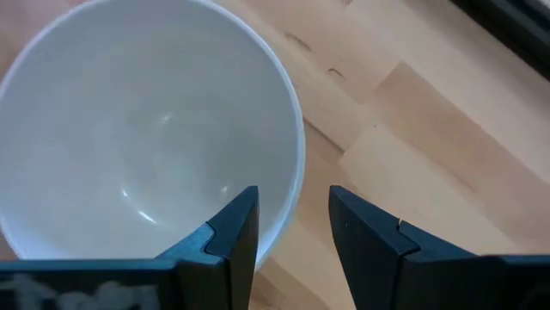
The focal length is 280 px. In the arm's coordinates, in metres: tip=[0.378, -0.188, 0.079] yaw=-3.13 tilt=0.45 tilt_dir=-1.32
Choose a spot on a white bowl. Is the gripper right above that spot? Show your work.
White bowl: pixel (147, 129)
Spot straight below the gripper: (302, 189)
Offset right in the picture ~ -0.106 m
Offset up in the picture ~ 0.040 m
Picture right, in the arm's axes = (cos(yaw), sin(yaw)) = (cos(-3.13), sin(-3.13)) = (-1.000, -0.012)
Picture up, in the arm's axes = (-sin(yaw), cos(yaw)) = (0.012, -1.000)
Move = offset right * picture right + offset up * picture up = -0.106 * (-1.000, -0.012) + 0.040 * (0.012, -1.000) = (0.106, -0.039) m
Target = tip + move = (0.378, -0.188) + (0.106, -0.039) = (0.484, -0.227) m
Distance to move = sqrt(0.106**2 + (-0.039)**2) = 0.113 m
Lined up (within 0.02 m)? 0.113 >= 0.02, so no
